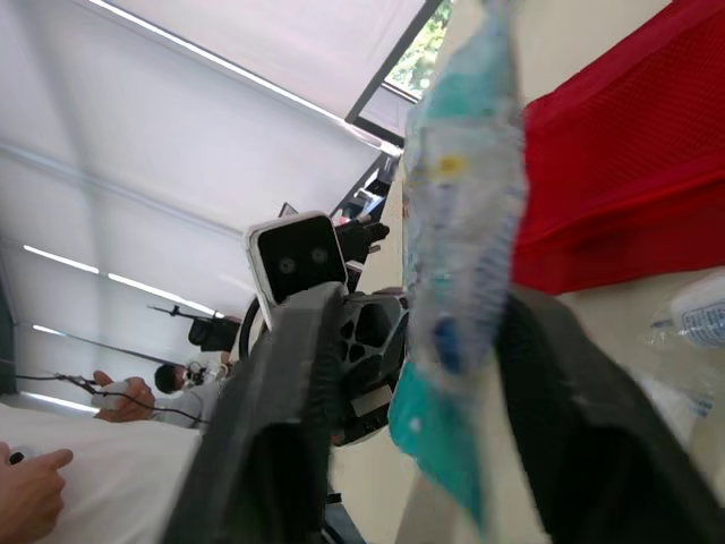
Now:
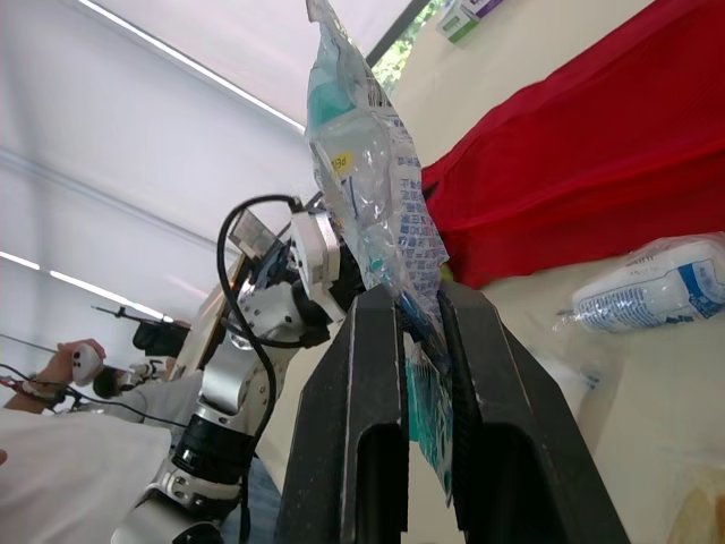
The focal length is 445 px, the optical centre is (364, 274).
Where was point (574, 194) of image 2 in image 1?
[663, 180]
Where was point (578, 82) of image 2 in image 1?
[658, 44]
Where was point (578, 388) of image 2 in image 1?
[685, 413]
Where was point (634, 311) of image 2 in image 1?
out of view
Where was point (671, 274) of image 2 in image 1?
out of view
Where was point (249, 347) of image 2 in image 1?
moved
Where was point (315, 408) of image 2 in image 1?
on the gripper
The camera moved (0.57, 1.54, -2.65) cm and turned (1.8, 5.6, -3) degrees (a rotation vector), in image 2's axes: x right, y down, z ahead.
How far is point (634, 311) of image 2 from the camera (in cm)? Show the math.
In image 1: out of view, so can't triangulate
Depth ≈ 20.3 cm
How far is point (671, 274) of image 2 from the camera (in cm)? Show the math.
In image 1: out of view, so can't triangulate
Depth ≈ 18.8 cm
